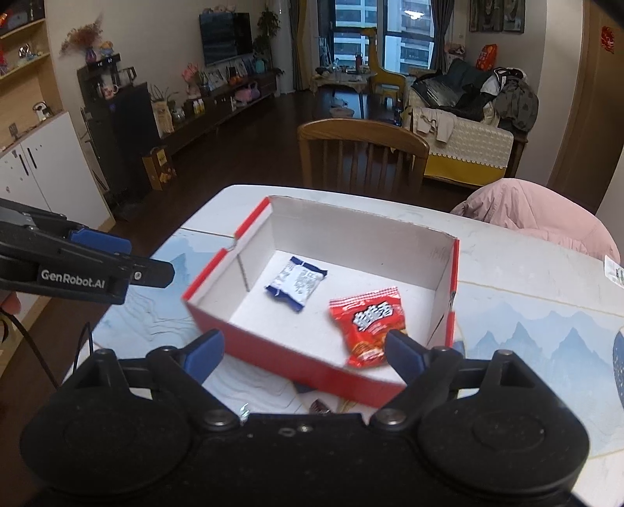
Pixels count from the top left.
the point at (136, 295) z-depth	0.4 metres.
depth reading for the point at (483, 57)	1.9 metres.
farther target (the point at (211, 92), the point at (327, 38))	The point at (327, 38).
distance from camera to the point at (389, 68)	3.7 metres.
